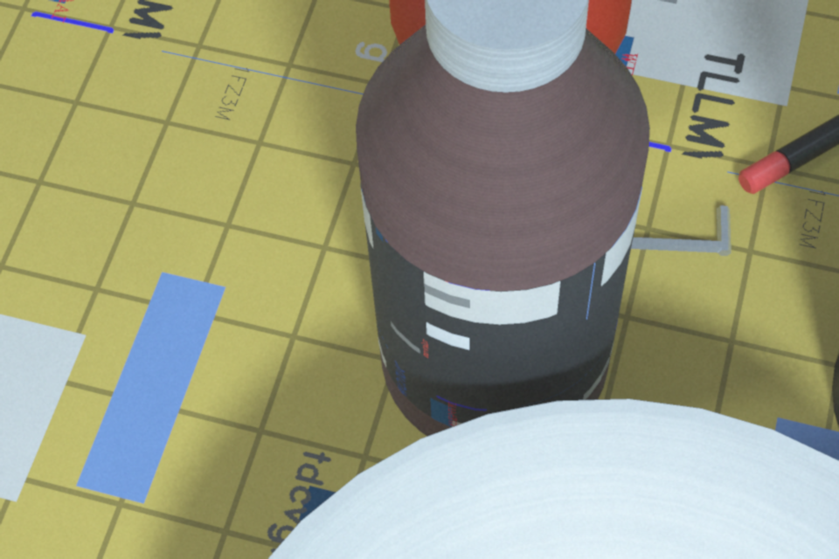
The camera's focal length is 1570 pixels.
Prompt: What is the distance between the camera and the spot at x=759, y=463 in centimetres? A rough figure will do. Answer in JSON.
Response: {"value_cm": 35}

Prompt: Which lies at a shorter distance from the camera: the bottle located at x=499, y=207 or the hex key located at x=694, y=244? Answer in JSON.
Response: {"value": "bottle"}

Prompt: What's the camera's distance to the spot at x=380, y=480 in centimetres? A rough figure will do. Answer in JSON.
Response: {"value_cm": 34}

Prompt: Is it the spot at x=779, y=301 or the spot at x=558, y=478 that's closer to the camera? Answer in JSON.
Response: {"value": "spot at x=558, y=478"}

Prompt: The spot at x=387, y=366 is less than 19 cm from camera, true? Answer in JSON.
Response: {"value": false}

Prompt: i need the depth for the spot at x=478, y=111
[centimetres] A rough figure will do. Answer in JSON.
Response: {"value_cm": 30}

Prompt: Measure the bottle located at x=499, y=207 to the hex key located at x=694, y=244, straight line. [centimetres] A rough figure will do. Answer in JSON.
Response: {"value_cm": 14}

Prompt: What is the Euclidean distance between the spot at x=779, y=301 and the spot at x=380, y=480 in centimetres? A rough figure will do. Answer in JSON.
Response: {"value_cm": 14}

